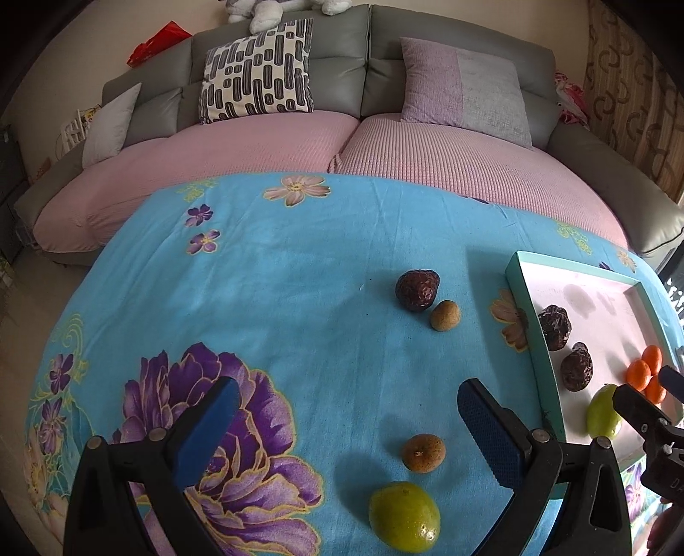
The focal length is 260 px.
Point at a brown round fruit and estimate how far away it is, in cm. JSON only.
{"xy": [423, 452], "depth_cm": 12.8}
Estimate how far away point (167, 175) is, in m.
0.420
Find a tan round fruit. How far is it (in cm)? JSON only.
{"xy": [445, 317], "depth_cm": 19.0}
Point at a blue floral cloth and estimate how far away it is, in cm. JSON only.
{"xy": [262, 280], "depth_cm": 22.6}
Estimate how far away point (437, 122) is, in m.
0.544
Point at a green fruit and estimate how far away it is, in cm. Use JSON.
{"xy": [402, 512], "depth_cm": 10.0}
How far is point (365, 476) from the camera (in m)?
0.134
